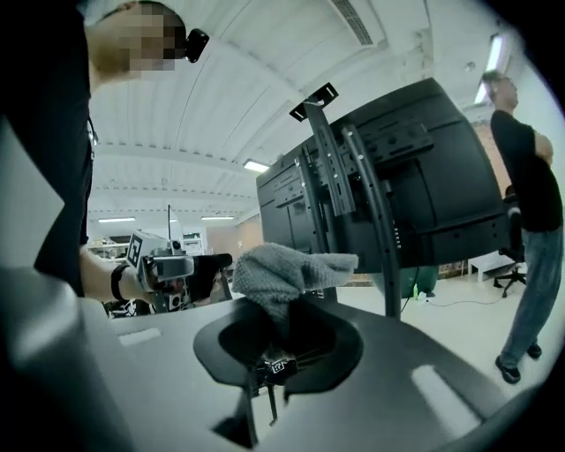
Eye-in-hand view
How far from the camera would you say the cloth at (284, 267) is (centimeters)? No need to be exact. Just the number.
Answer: 9
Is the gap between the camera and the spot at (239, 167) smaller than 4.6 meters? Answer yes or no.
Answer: yes
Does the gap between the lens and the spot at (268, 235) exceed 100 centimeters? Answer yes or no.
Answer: no
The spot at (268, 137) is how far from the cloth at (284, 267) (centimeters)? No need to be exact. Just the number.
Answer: 242
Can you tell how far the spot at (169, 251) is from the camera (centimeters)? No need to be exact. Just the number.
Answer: 20
